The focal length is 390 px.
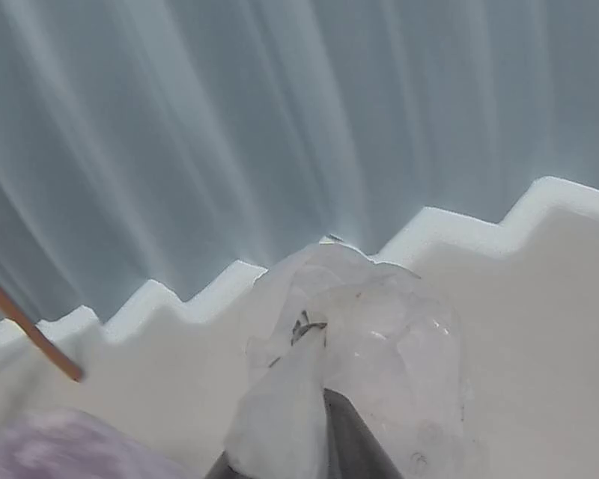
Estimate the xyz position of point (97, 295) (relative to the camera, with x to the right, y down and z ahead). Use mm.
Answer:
(-394, 113, 708)

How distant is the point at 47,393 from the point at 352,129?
2.411ft

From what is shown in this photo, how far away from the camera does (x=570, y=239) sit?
515 millimetres

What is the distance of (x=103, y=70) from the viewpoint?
1.646ft

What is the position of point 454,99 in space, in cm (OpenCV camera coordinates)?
(22.0, -19.4, 50.0)

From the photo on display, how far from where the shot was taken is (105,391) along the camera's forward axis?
61.8 cm

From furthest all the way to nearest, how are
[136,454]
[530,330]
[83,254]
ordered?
1. [83,254]
2. [530,330]
3. [136,454]

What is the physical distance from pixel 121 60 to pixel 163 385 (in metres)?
0.510

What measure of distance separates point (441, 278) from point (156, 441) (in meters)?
0.489

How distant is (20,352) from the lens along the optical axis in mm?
781

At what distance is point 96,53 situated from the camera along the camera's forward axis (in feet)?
1.600

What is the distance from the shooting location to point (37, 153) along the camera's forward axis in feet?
1.891

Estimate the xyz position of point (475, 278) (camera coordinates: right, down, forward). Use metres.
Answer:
(0.263, 0.062, 0.552)

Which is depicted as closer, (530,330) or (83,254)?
(530,330)

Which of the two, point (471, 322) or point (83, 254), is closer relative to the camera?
point (471, 322)

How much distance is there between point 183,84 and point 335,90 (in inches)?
8.19

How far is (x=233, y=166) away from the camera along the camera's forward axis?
53.5cm

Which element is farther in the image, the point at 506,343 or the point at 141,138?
the point at 141,138

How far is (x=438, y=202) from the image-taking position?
651 millimetres

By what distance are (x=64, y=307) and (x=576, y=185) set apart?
1.061 m

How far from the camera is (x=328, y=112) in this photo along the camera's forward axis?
0.508 meters

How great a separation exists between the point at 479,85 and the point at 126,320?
75.6 cm

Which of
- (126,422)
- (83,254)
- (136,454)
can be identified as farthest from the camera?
(83,254)
